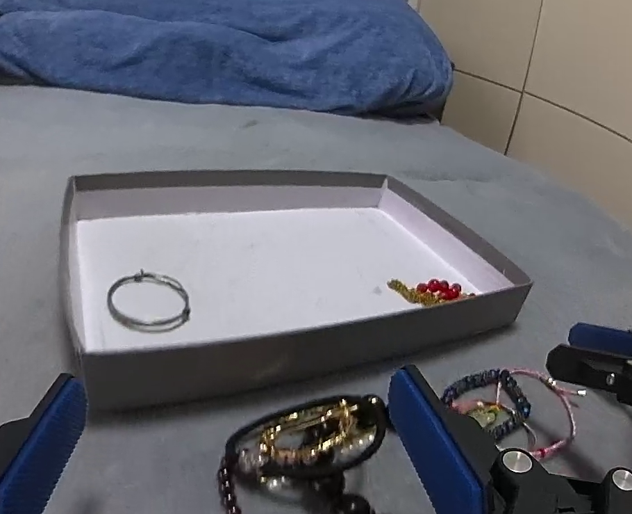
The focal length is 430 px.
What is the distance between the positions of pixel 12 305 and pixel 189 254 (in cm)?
12.3

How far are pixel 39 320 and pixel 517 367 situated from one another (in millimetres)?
288

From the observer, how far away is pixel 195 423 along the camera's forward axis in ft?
0.544

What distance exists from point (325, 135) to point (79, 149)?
416 millimetres

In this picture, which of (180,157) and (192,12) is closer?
(180,157)

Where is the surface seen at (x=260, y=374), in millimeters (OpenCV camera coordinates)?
(-24, 51, 182)

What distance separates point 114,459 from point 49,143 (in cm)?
43.6

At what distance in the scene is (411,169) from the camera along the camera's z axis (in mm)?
641

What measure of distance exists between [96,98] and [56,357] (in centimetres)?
69.8

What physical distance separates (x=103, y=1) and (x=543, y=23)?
1508 mm

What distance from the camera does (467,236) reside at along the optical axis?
1.140 ft

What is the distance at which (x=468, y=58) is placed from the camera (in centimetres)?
167.2

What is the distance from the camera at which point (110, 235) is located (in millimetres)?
274

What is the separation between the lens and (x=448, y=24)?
1.739 m

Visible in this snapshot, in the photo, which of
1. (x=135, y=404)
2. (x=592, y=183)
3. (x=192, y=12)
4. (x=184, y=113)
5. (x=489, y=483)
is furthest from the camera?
(x=592, y=183)

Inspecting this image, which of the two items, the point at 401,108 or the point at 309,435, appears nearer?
the point at 309,435

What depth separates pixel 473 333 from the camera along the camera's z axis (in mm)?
269

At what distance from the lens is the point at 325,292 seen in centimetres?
27.8

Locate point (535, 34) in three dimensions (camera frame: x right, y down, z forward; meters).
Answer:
(0.886, -0.834, 1.332)

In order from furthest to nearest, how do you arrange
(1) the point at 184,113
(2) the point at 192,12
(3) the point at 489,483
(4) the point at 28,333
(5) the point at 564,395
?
(2) the point at 192,12
(1) the point at 184,113
(5) the point at 564,395
(4) the point at 28,333
(3) the point at 489,483

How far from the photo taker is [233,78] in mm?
916

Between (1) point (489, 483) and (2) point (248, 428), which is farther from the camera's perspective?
(2) point (248, 428)

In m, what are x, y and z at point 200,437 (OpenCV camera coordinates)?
(-0.045, 0.074, 0.160)
